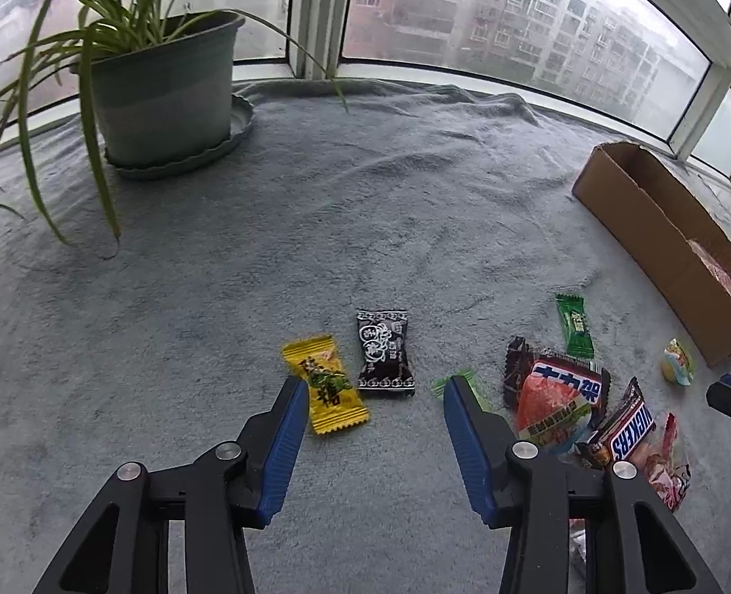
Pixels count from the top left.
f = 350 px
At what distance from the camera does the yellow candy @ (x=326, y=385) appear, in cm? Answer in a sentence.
Measured from the camera, the yellow candy @ (x=326, y=385) is 16.1cm away.

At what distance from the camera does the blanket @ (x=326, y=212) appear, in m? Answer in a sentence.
The camera is separated from the blanket @ (x=326, y=212) by 0.238m.

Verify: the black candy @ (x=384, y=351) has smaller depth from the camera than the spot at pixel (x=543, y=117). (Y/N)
Y

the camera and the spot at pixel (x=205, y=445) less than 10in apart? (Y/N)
Y

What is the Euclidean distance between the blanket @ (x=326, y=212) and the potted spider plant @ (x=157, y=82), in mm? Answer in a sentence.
The segment joining the blanket @ (x=326, y=212) and the potted spider plant @ (x=157, y=82) has a length of 160mm.

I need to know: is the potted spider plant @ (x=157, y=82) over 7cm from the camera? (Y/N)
Y

